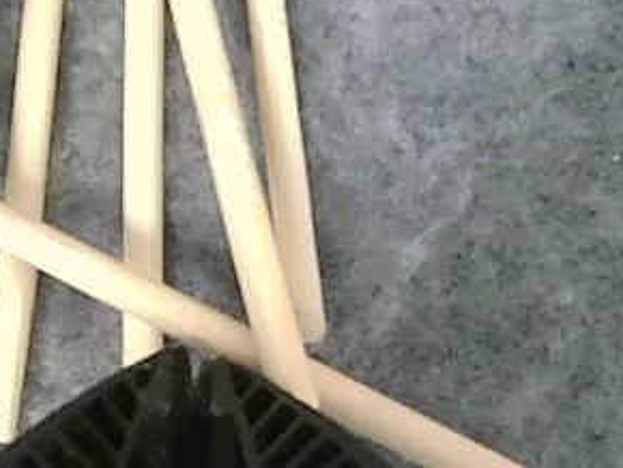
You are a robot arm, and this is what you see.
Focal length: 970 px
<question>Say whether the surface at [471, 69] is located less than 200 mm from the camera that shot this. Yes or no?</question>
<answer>Yes</answer>
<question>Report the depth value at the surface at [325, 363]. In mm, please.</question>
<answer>~139 mm</answer>
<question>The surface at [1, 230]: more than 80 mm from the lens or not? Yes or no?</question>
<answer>Yes</answer>
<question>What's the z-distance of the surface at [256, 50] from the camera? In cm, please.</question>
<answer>~14.1 cm</answer>
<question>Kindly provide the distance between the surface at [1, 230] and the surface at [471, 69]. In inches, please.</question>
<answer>~2.8 in</answer>
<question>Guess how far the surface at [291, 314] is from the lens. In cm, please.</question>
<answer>~13.3 cm</answer>
